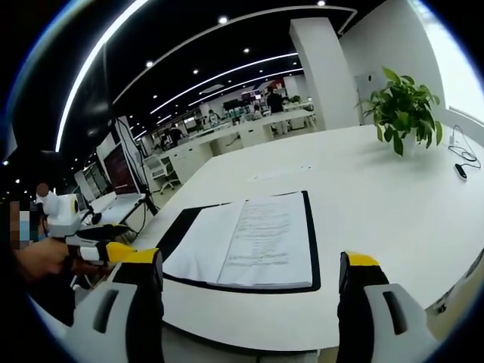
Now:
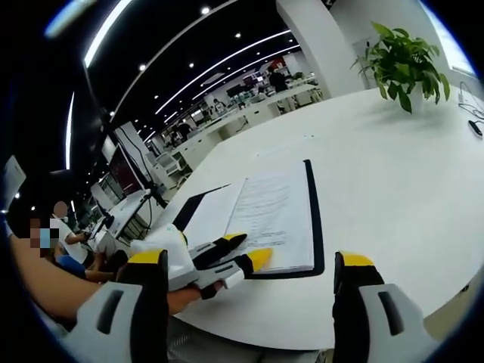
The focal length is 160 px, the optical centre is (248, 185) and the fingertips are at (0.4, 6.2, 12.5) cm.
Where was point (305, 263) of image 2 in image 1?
[304, 280]
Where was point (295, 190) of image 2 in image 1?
[295, 218]
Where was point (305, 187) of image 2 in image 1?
[303, 216]
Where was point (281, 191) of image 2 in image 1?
[282, 217]
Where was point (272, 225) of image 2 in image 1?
[275, 248]
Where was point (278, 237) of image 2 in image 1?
[281, 258]
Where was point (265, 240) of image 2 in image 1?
[268, 259]
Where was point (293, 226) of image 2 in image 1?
[294, 249]
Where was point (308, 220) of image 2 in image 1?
[306, 245]
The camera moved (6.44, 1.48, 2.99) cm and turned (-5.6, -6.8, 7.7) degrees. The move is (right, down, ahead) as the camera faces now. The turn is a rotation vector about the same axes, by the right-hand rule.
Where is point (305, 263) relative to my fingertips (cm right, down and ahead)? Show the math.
Match in image 1: (304, 280)
Lens distortion: too large to triangulate
Estimated depth ≈ 19.7 cm
Right of the camera ≈ 8.0 cm
Down from the camera ≈ 11.1 cm
Offset = (right, down, depth) − fingertips = (8.0, 11.1, 19.7) − (0.4, 6.2, 12.5) = (7.6, 4.9, 7.2) cm
Between the fingers? no
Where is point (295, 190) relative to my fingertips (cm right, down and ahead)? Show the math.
Match in image 1: (295, 218)
Lens distortion: small
Without the rotation = (295, 218) rotated by (5.6, 6.8, -7.7) degrees = (319, 195)
Disparity in x = 319 − 295 = 24 px
Pixels from centre = 319 − 248 = 71 px
Depth = (focal length × move right − pixels from centre × move ahead) / disparity = (160 × 6.44 − 71 × 2.99) / 24 = (1030.4 − 212.29) / 24 = 818.11 / 24 = 34.1 cm
Right of the camera ≈ 10.3 cm
Down from the camera ≈ 1.3 cm
Offset = (right, down, depth) − fingertips = (10.3, 1.3, 34.1) − (0.4, 6.2, 12.5) = (9.9, -4.9, 21.6) cm
Between the fingers? no
